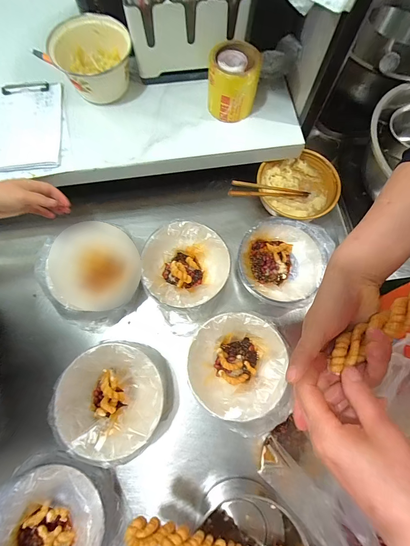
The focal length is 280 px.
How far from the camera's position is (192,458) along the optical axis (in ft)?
1.686

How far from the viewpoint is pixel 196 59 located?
58.1cm

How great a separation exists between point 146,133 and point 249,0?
0.975 ft

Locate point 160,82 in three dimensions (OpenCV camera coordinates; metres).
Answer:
(-0.099, -0.428, 0.628)

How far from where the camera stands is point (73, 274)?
1.764ft

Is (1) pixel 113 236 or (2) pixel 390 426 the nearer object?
(2) pixel 390 426

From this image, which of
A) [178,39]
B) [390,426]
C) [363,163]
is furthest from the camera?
[363,163]

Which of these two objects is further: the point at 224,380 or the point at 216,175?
the point at 216,175

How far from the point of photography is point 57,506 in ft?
1.523

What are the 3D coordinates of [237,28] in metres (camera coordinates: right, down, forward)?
(0.064, -0.479, 0.547)

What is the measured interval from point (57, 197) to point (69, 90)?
26.4cm

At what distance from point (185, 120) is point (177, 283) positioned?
0.355 m

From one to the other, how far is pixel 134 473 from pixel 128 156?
0.615 meters

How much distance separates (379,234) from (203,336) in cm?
31.0

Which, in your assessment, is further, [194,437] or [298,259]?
[298,259]

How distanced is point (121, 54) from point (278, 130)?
377 mm

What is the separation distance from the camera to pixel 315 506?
1.163 ft

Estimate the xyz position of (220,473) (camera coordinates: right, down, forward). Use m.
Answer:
(0.029, 0.365, 0.509)

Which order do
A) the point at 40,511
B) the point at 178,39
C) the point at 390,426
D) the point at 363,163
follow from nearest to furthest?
the point at 390,426 → the point at 40,511 → the point at 178,39 → the point at 363,163

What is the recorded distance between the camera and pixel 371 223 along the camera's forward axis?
314 mm

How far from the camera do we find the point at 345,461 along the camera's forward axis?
222mm

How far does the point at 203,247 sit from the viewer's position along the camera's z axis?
1.894 feet

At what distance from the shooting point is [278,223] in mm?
588
